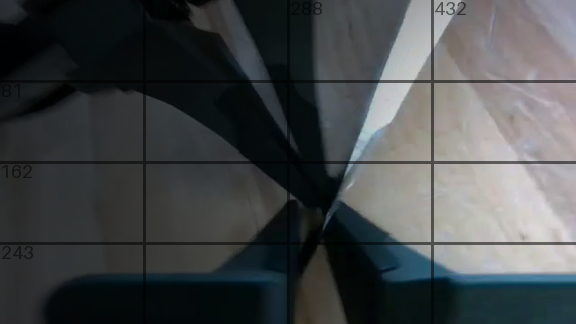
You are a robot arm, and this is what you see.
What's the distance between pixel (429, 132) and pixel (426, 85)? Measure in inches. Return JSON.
{"value_in": 0.8}

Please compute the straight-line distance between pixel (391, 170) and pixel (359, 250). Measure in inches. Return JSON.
{"value_in": 1.9}

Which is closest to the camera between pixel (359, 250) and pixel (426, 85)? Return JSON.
{"value": "pixel (359, 250)"}

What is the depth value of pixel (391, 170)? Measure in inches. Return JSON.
{"value_in": 4.3}

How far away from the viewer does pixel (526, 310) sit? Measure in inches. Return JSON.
{"value_in": 1.4}

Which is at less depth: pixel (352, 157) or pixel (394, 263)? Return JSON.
{"value": "pixel (394, 263)"}

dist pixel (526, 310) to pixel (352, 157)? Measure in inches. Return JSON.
{"value_in": 3.1}

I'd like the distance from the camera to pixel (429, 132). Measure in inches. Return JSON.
{"value_in": 4.4}

